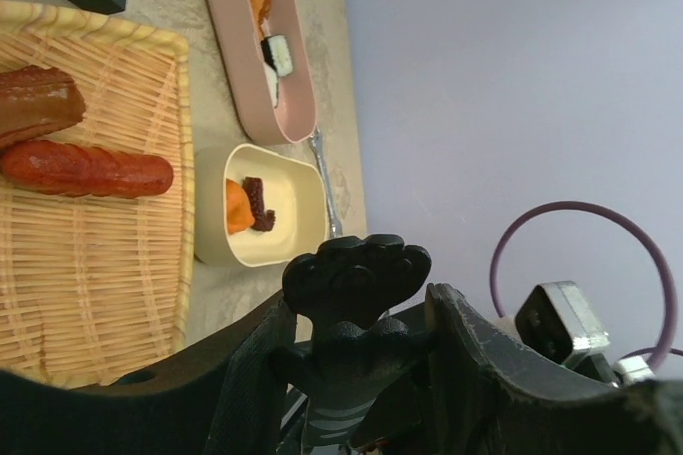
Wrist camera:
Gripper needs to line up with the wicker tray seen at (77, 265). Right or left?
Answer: left
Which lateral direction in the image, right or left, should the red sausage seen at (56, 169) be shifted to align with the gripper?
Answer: right
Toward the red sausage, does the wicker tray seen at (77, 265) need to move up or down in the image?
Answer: up
